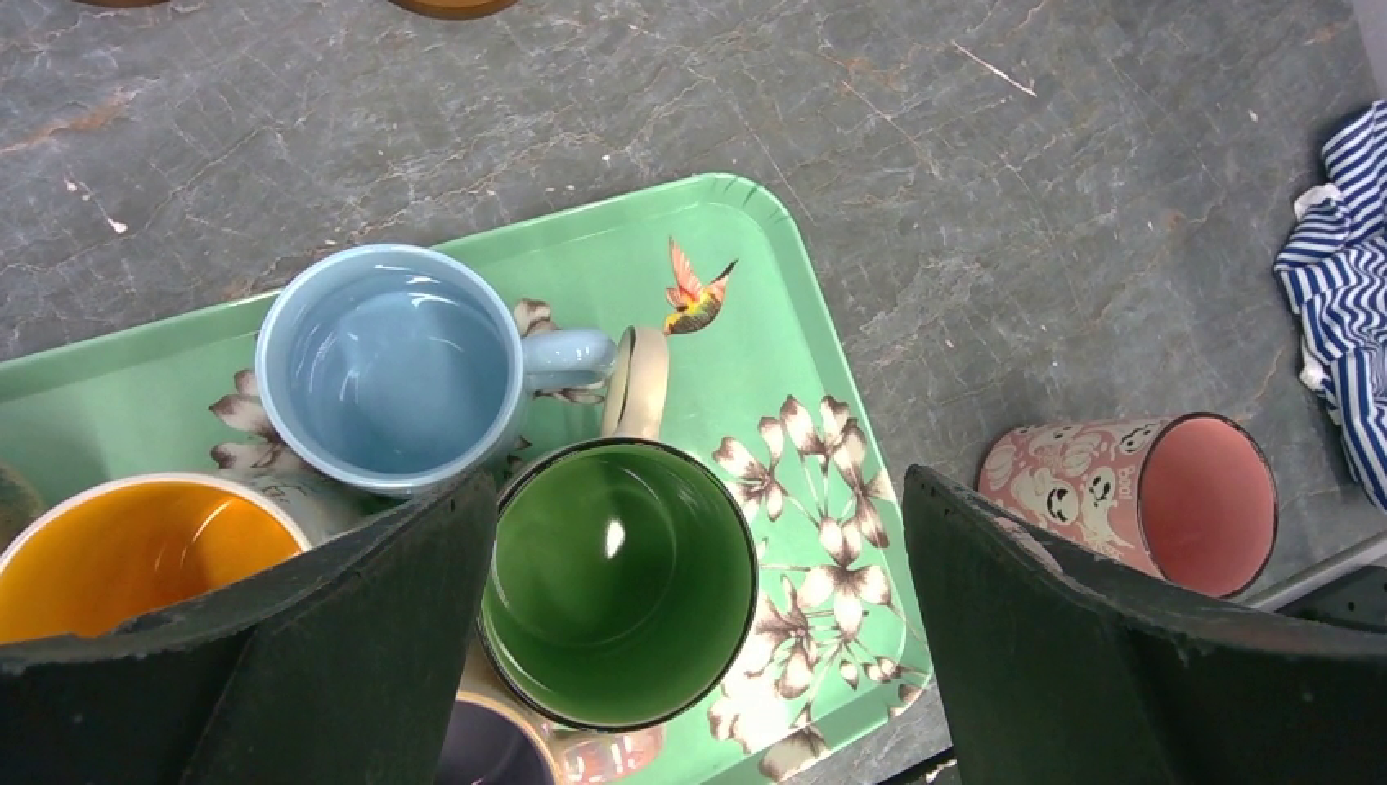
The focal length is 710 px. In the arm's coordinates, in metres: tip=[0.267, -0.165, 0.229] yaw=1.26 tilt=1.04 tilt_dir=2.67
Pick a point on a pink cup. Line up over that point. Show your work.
Pink cup: pixel (1067, 473)
Going straight down, the gripper lands at: (589, 489)
Gap right in the picture ≈ 0.234 m
Gap up in the picture ≈ 0.006 m
Picture right, in the arm's axes = (cos(yaw), sin(yaw)) = (cos(1.26), sin(1.26)) = (0.306, 0.952)
Picture up, in the arm's axes = (-sin(yaw), cos(yaw)) = (-0.952, 0.306)
Move = gap right × picture right + gap up × picture up = 0.234 × (0.306, 0.952) + 0.006 × (-0.952, 0.306) = (0.066, 0.225) m
Goal = tip + move = (0.267, -0.165) + (0.066, 0.225) = (0.333, 0.060) m
Length of the move = √(0.066² + 0.225²) = 0.234 m
Lined up before the move (within 0.02 m)? 0.234 ≥ 0.02, so no
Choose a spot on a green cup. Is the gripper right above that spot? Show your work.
Green cup: pixel (619, 601)
Going straight down, the gripper lands at: (589, 489)
Gap right in the picture ≈ 0.014 m
Gap up in the picture ≈ -0.051 m
Picture right, in the arm's axes = (cos(yaw), sin(yaw)) = (cos(1.26), sin(1.26)) = (0.306, 0.952)
Picture up, in the arm's axes = (-sin(yaw), cos(yaw)) = (-0.952, 0.306)
Move = gap right × picture right + gap up × picture up = 0.014 × (0.306, 0.952) + (-0.051) × (-0.952, 0.306) = (0.053, -0.002) m
Goal = tip + move = (0.267, -0.165) + (0.053, -0.002) = (0.320, -0.167) m
Length of the move = √(0.053² + (-0.002)²) = 0.053 m
Lined up (within 0.02 m)? 0.053 ≥ 0.02, so no
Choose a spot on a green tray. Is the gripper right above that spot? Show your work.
Green tray: pixel (108, 399)
Going straight down, the gripper lands at: (589, 489)
Gap right in the picture ≈ -0.205 m
Gap up in the picture ≈ 0.039 m
Picture right, in the arm's axes = (cos(yaw), sin(yaw)) = (cos(1.26), sin(1.26)) = (0.306, 0.952)
Picture up, in the arm's axes = (-sin(yaw), cos(yaw)) = (-0.952, 0.306)
Move = gap right × picture right + gap up × picture up = -0.205 × (0.306, 0.952) + 0.039 × (-0.952, 0.306) = (-0.100, -0.183) m
Goal = tip + move = (0.267, -0.165) + (-0.100, -0.183) = (0.167, -0.348) m
Length of the move = √((-0.100)² + (-0.183)²) = 0.209 m
Lined up (within 0.02 m)? 0.209 ≥ 0.02, so no
